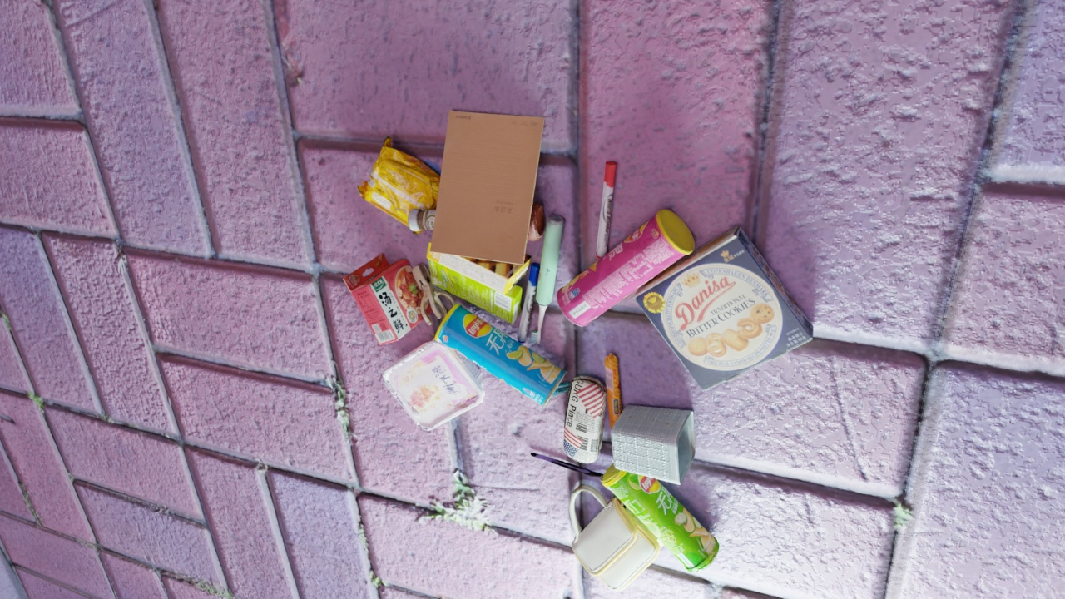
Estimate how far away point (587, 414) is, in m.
1.229
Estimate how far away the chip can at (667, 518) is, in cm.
125.6
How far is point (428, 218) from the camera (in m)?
1.116
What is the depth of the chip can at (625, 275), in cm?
109.3
